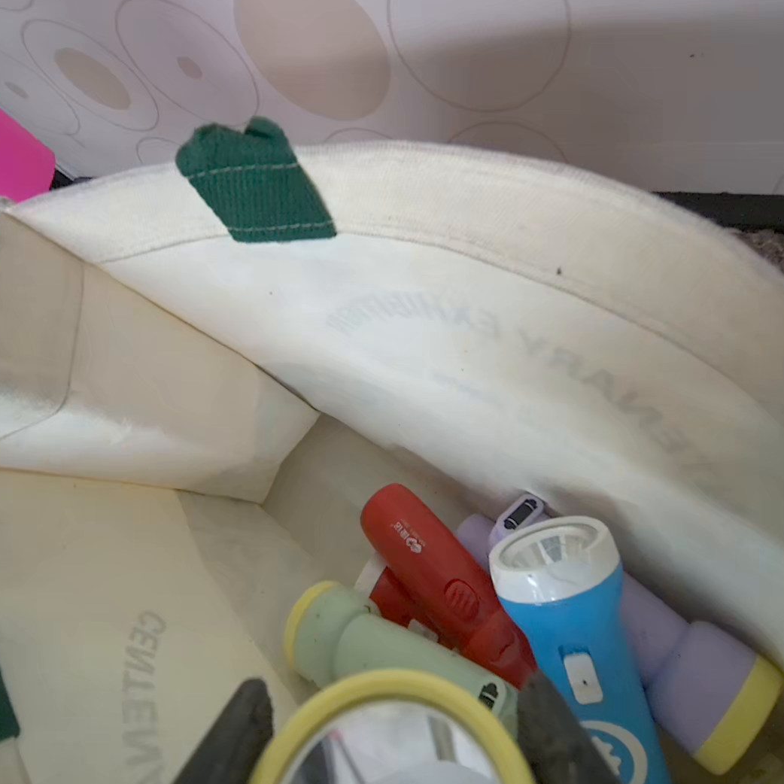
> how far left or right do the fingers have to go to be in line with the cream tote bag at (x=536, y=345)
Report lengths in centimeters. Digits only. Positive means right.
4.2
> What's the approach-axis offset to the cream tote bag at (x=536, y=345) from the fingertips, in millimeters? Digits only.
86
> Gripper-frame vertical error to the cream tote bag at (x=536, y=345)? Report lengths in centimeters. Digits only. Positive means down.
-3.7
